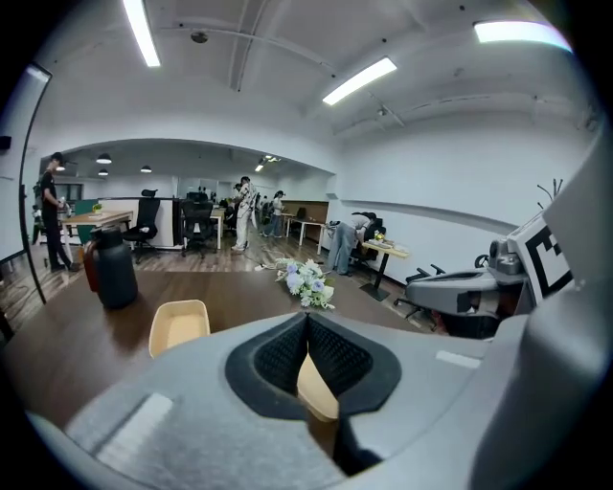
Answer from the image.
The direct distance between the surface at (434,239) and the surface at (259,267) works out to 2.89 m.
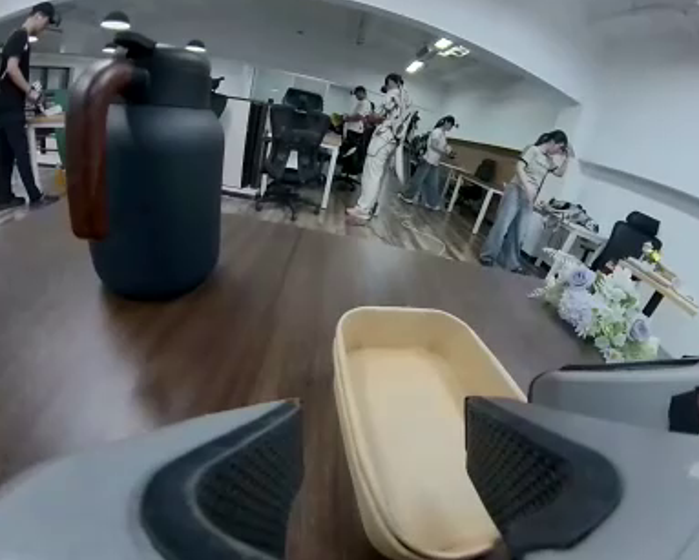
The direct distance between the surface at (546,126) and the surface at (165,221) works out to 4.36 m.
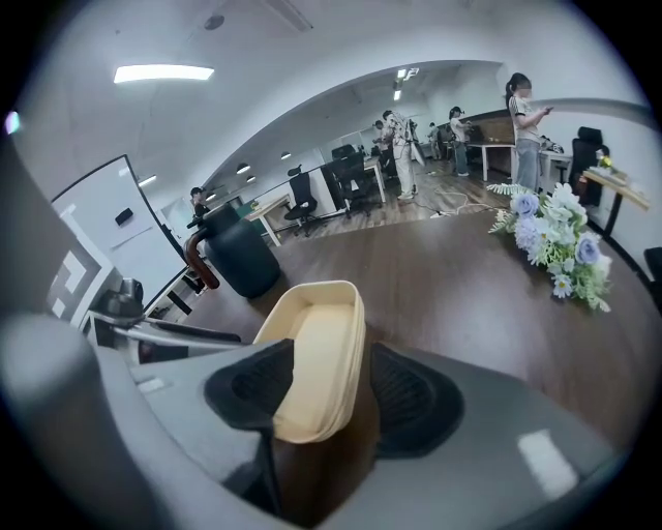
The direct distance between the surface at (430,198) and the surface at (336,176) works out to 1.56 m.
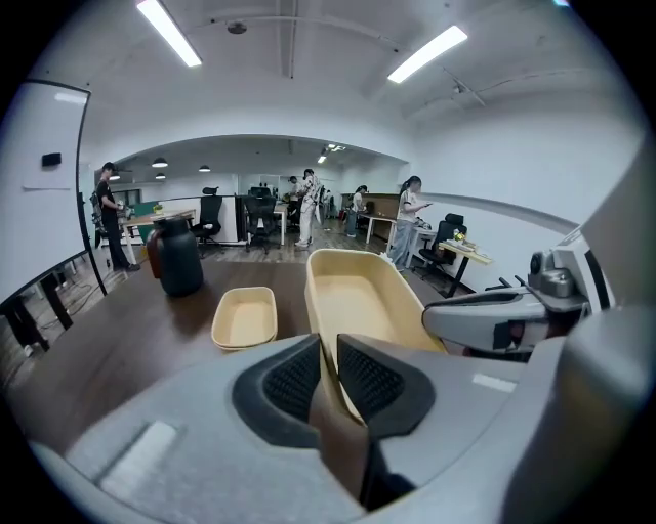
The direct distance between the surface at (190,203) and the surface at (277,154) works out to 3.15 m.
